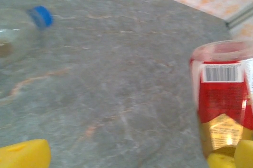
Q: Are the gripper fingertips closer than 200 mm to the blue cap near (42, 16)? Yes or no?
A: no
